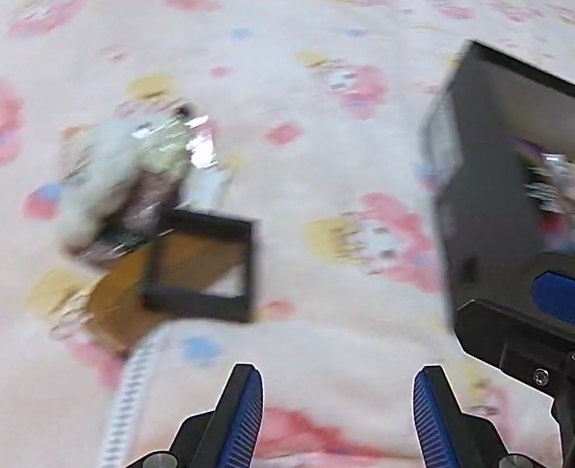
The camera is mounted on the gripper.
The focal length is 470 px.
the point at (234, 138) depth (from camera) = 0.355 meters
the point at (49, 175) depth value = 0.303 meters
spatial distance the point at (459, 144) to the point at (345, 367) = 0.197 meters
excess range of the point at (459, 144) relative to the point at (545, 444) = 0.092 meters
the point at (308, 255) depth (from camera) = 0.305 meters
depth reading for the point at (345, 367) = 0.260 meters
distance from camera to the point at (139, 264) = 0.271 meters
